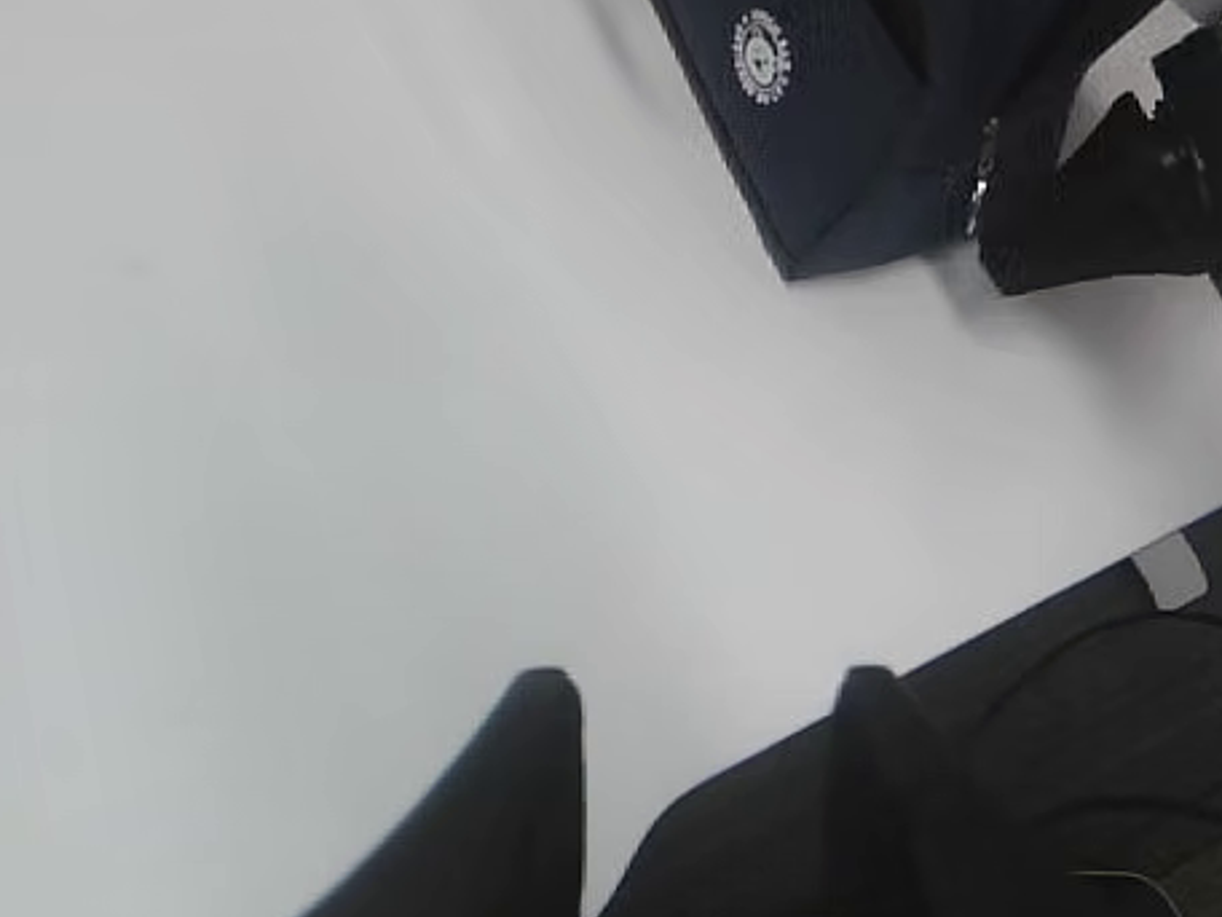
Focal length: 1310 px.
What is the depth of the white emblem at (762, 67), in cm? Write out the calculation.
Real size ≈ 3.7 cm
Opposite edges: (762, 9), (762, 105)
Size in the image = 105 - 9 = 96 px
Depth = focal length · real size / size in the image = 1310 · 3.7 / 96 = 50.5 cm
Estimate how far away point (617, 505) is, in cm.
50.6
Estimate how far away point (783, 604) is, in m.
0.501
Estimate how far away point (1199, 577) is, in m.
1.295
